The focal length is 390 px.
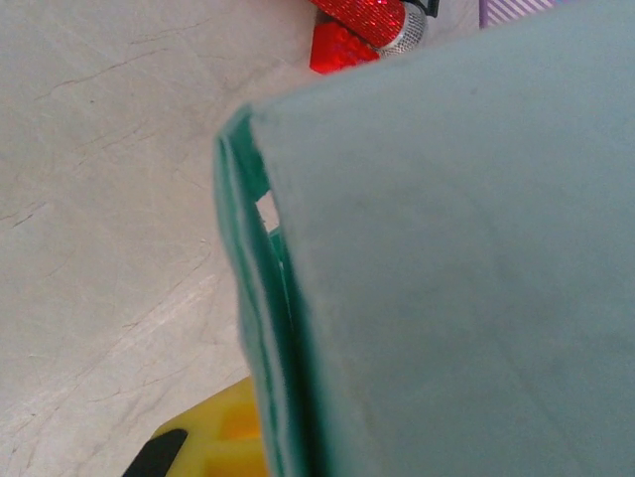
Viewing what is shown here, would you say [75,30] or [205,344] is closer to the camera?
[75,30]

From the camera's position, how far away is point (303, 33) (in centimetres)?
28.8

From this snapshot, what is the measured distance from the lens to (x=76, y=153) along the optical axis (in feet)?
0.61

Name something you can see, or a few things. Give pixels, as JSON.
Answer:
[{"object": "box wall", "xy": [446, 258]}]

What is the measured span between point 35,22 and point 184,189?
0.10 meters

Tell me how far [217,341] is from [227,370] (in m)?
0.03

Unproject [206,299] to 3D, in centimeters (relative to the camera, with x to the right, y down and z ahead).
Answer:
(-6.9, 3.9, 25.7)

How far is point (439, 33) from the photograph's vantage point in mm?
456

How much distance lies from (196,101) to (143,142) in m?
0.04

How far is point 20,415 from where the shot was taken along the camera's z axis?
0.606 feet

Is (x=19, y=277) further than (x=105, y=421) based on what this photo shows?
No

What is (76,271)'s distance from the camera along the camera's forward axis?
0.637 feet

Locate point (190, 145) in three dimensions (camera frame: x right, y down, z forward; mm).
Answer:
(-73, -56, 232)

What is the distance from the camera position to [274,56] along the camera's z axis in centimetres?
27.0

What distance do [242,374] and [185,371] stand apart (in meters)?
0.05

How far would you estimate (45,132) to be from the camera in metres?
0.17

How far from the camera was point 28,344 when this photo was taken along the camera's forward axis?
0.599 feet

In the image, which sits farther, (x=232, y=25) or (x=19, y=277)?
(x=232, y=25)
